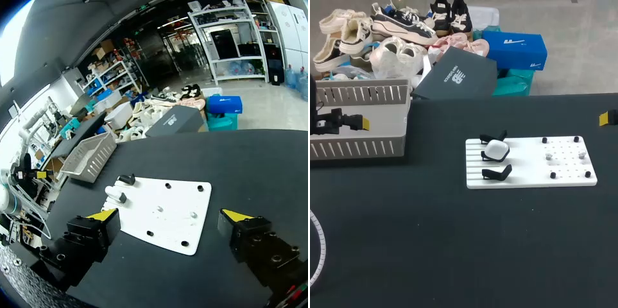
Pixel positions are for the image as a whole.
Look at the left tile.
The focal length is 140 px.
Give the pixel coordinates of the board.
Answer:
[173, 199]

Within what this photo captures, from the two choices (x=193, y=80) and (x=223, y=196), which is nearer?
(x=223, y=196)

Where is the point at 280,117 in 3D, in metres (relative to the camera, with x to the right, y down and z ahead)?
(1.587, -0.505, 1.112)

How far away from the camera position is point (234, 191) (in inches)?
9.30

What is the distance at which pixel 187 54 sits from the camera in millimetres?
3100

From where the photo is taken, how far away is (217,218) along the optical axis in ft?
0.709

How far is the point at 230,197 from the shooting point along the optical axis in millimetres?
231

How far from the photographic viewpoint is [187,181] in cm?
30.2

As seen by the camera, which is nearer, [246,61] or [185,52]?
[246,61]

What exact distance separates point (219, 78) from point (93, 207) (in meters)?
3.119

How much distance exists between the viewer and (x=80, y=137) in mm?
1283

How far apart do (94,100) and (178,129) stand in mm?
3503

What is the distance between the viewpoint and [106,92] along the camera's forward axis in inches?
99.88

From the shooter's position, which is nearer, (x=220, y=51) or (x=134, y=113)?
(x=134, y=113)

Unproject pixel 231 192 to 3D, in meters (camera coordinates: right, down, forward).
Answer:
(0.158, 0.078, 0.238)

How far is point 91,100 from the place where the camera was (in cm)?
334.8

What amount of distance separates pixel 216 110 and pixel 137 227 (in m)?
1.212

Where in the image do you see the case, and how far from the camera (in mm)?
[114, 191], 339 mm

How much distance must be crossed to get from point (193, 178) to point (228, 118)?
1047 millimetres
